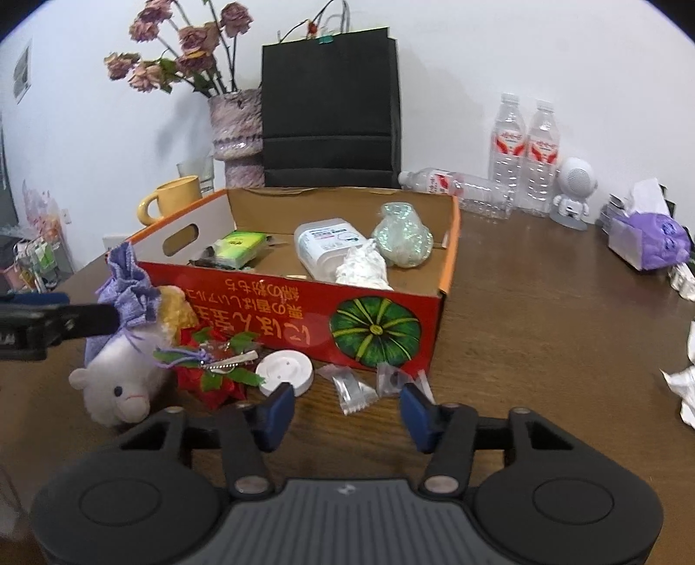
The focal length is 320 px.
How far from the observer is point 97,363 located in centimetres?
17.1

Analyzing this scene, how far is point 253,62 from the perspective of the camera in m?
0.553

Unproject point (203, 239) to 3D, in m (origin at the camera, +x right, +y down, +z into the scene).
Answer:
(-0.201, -0.102, 0.408)

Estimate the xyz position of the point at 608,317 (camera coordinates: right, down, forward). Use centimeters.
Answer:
(28.0, 0.5, 26.6)

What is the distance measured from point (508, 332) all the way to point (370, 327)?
0.449 feet

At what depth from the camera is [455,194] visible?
51.6 centimetres

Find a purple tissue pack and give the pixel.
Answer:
(647, 241)

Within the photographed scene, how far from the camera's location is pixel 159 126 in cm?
71.9

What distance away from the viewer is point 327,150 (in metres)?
0.530

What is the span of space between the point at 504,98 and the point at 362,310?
1.757ft

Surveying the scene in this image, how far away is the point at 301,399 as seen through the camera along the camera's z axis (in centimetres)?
21.1

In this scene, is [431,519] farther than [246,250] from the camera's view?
No

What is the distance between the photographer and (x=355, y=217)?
401 millimetres

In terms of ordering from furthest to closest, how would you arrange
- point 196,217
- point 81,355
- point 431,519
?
1. point 196,217
2. point 81,355
3. point 431,519

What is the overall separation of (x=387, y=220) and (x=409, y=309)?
17.7 cm

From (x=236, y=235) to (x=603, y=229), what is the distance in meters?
0.666

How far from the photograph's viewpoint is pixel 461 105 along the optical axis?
0.501 meters

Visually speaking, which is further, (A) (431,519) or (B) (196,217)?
(B) (196,217)
